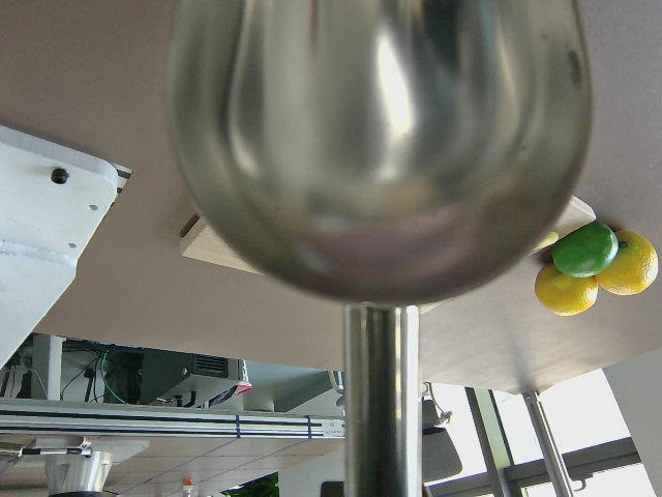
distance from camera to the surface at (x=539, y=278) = 55.8 centimetres
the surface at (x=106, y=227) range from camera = 40.7 centimetres
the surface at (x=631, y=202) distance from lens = 48.4 centimetres
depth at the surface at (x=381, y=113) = 11.8 centimetres
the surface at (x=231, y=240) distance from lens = 12.3 centimetres
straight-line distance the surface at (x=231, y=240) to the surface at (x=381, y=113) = 5.0 centimetres
